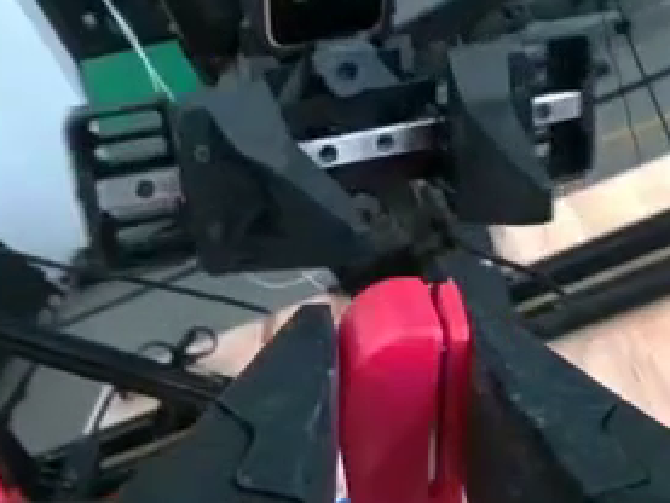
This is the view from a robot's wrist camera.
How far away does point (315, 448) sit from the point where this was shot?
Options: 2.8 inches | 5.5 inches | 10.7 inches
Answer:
2.8 inches
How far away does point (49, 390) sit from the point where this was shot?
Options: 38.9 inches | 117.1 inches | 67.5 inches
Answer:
117.1 inches
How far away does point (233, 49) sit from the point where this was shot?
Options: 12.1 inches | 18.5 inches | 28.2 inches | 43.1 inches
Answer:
12.1 inches
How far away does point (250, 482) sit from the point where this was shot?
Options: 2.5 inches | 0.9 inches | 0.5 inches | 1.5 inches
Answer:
2.5 inches
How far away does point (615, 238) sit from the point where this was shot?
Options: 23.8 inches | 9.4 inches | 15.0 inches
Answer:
23.8 inches
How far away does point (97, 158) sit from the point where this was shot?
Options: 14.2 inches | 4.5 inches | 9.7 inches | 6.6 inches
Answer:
9.7 inches
